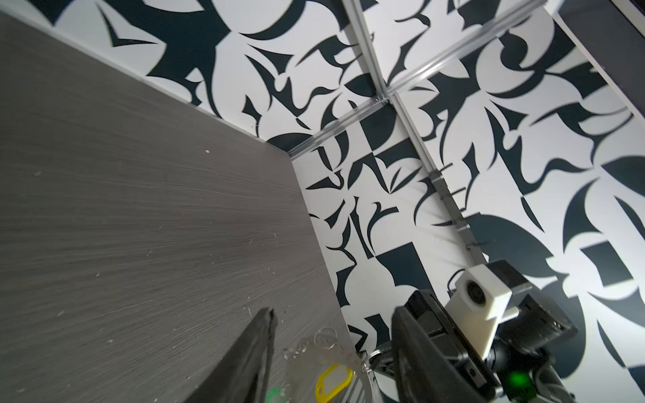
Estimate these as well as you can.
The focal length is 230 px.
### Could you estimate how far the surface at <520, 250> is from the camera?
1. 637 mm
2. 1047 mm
1. 637 mm

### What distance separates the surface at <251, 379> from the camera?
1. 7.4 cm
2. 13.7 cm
1. 7.4 cm

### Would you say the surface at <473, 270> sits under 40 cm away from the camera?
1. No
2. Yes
2. Yes

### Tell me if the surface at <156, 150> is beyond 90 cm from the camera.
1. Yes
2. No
2. No

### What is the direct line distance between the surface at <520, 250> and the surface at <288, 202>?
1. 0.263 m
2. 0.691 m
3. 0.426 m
2. 0.691 m

